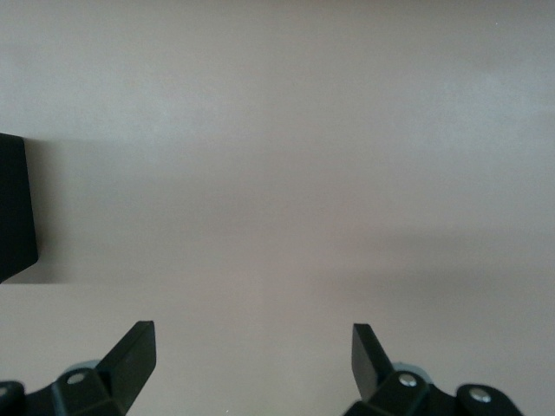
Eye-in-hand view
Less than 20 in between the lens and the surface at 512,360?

No

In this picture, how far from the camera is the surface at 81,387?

Approximately 104 mm

